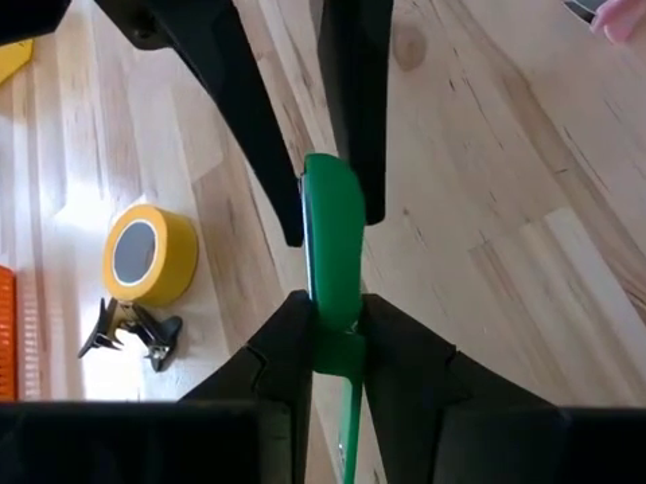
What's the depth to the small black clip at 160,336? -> Around 25.8 centimetres.
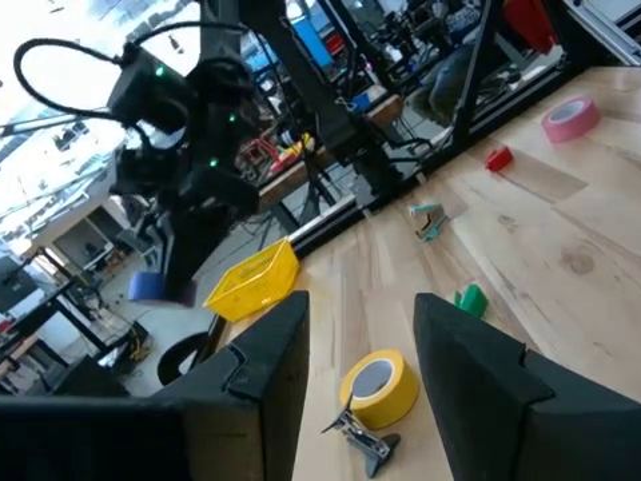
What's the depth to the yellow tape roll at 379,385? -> Around 34.3 centimetres.
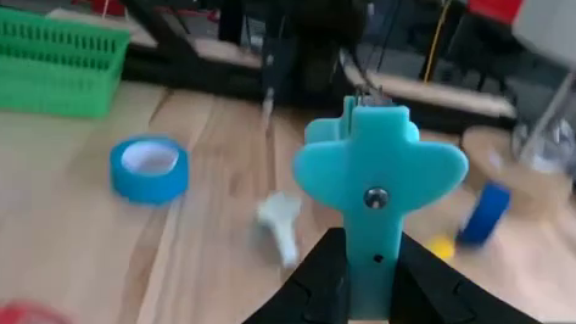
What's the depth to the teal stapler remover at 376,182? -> Around 7.6 centimetres.
